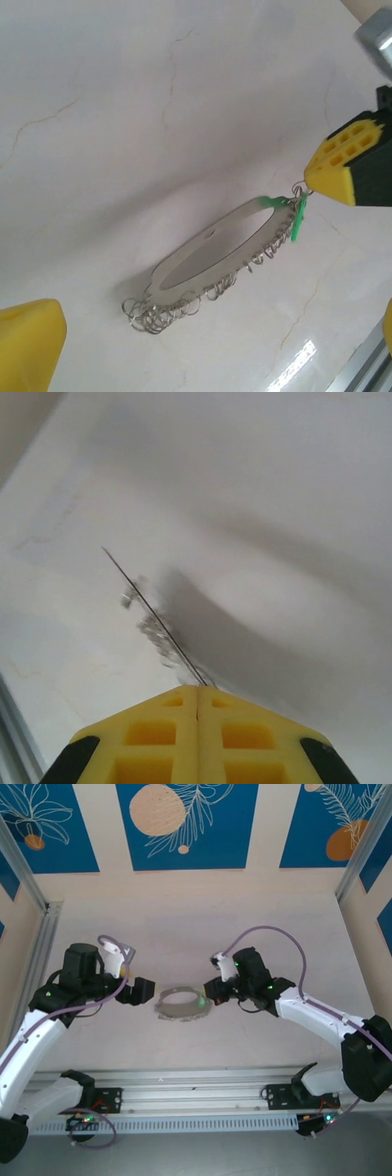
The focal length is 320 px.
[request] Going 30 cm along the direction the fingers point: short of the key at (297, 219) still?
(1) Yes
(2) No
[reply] (2) No
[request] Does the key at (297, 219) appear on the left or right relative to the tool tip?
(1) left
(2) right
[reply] (2) right
